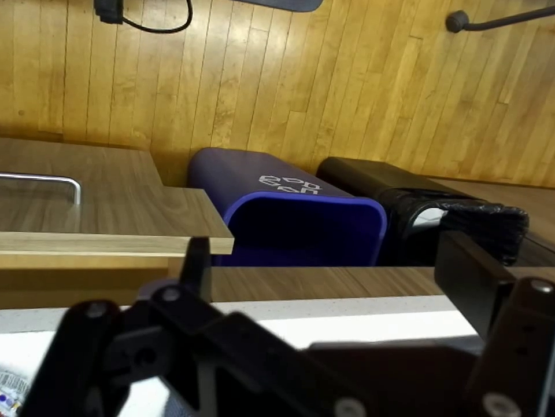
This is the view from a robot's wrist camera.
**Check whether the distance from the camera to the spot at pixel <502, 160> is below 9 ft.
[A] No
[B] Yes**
[B] Yes

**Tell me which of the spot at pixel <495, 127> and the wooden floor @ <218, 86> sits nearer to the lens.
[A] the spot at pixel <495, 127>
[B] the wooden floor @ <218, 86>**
[B] the wooden floor @ <218, 86>

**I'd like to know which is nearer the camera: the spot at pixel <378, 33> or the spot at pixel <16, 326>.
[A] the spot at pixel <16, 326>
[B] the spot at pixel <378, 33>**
[A] the spot at pixel <16, 326>

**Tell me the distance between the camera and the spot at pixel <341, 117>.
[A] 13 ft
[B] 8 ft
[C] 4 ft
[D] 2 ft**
[C] 4 ft

